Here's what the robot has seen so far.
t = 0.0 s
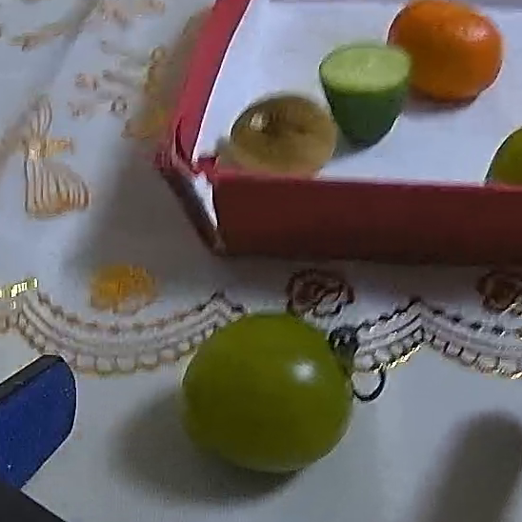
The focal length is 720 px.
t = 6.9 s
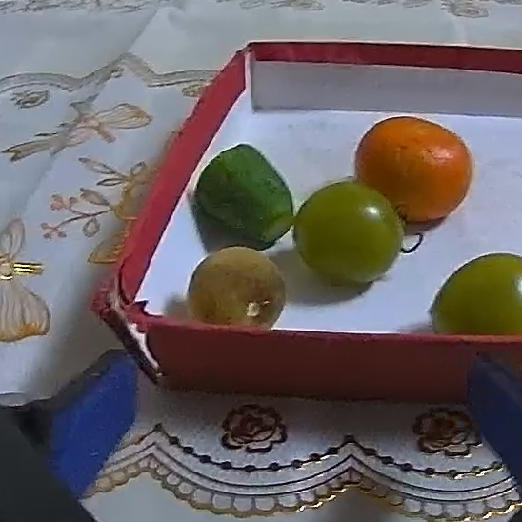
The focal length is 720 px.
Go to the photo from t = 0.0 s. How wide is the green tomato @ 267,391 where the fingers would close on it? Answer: 0.035 metres
